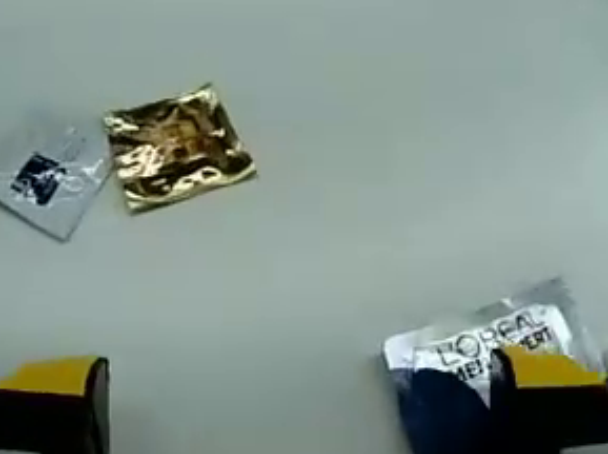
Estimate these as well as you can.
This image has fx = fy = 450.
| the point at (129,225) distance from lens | 18.7 cm |
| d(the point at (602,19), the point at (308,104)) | 48.8 cm |
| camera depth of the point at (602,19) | 44.9 cm |
